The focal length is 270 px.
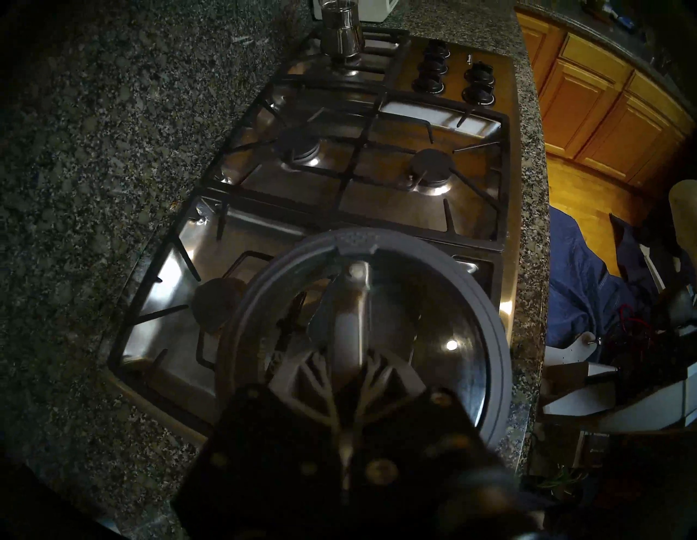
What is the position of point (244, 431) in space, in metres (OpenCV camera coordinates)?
(-0.028, 0.043, 0.066)

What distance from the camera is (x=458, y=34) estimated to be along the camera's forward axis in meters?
0.584

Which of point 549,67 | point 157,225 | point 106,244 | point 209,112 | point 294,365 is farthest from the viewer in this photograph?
point 549,67

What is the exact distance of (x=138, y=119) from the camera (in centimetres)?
32.4

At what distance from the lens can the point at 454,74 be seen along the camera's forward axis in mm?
500

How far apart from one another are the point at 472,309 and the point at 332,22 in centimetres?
62.1

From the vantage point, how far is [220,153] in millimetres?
428

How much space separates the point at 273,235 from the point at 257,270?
0.055 metres

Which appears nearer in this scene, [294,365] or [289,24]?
[294,365]

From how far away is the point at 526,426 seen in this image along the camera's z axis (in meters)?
0.280

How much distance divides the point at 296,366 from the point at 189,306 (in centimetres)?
31.2

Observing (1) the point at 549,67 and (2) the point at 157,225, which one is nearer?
(2) the point at 157,225

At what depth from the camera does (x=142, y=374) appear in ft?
1.000

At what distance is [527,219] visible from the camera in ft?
1.233

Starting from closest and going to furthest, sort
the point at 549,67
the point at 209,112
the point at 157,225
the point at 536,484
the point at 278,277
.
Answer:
the point at 278,277 → the point at 157,225 → the point at 209,112 → the point at 536,484 → the point at 549,67

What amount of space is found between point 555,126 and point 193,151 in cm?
175.2

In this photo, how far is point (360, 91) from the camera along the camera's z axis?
1.553 ft

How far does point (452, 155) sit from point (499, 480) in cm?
45.9

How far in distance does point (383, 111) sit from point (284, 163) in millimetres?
201

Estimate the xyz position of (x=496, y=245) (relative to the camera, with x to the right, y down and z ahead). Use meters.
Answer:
(0.193, -0.034, 0.330)

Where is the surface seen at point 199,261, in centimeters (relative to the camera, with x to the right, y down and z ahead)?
(-21.3, -1.5, 36.7)

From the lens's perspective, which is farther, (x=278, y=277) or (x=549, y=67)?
(x=549, y=67)

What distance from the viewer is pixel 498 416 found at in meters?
0.104
